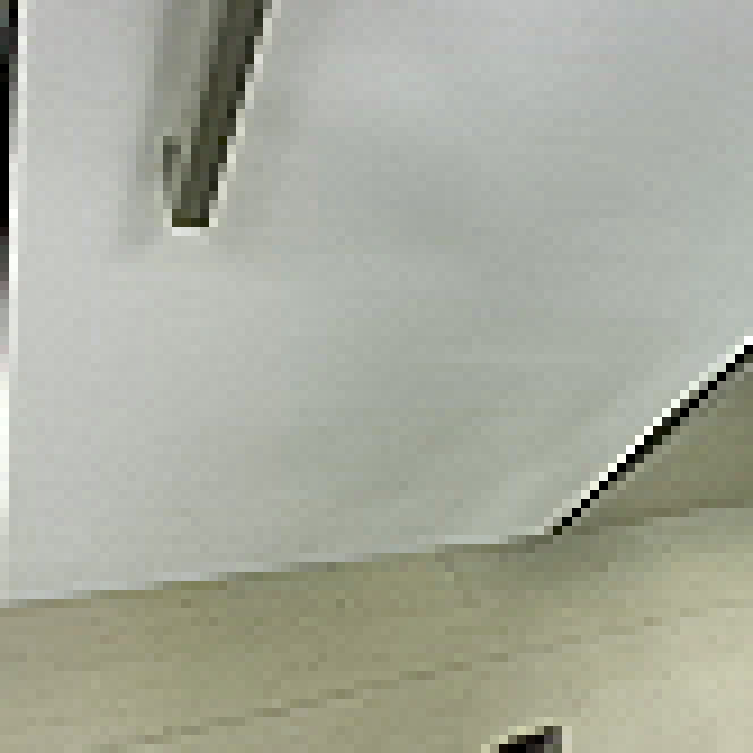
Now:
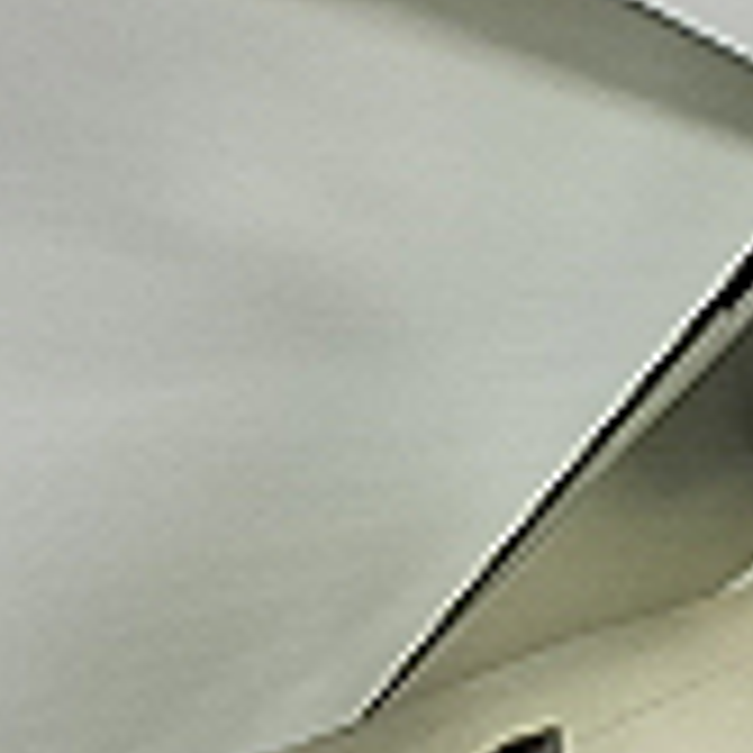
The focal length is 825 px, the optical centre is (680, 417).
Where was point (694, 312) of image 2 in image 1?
out of view
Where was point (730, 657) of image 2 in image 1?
out of view
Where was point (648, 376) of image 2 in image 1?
out of view
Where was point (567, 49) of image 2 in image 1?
out of view
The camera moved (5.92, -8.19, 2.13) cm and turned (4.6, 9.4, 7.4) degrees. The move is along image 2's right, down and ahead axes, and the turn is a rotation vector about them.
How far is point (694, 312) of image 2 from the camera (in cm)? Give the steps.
Same point in image 1: out of view, so can't triangulate
Depth by eye ≈ 51.8 cm
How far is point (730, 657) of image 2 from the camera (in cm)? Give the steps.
Same point in image 1: out of view, so can't triangulate
Depth by eye ≈ 138.3 cm
